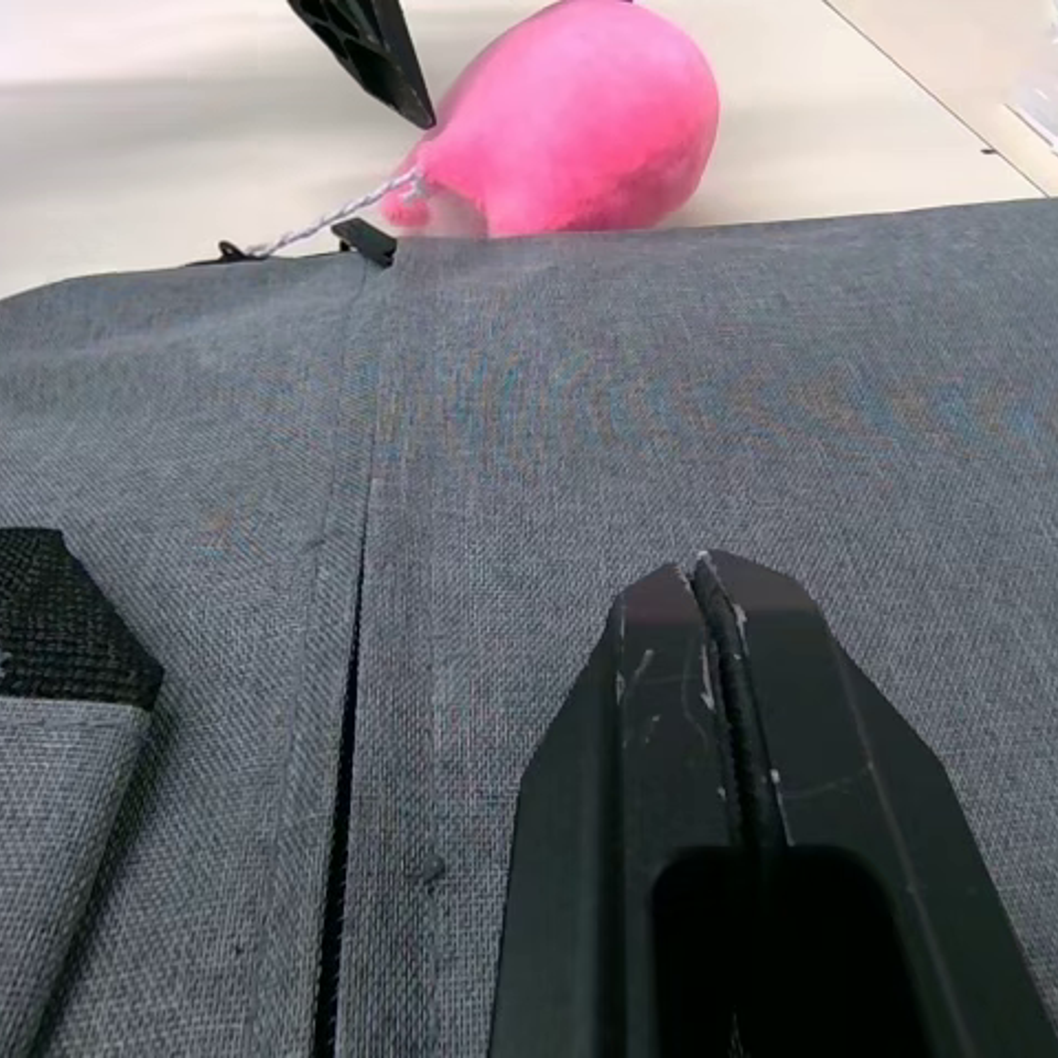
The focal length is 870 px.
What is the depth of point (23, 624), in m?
0.10
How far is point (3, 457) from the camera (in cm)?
12.8
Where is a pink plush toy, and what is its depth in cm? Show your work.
Pixel: (578, 126)
Endpoints: (439, 117), (717, 117)
Size in pixels = 717 - 439 = 278 px
True size ~ 6.7 cm
Depth = focal length * true size / size in pixels = 870 * 6.7 / 278 = 21.0 cm
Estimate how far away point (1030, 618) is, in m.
0.10
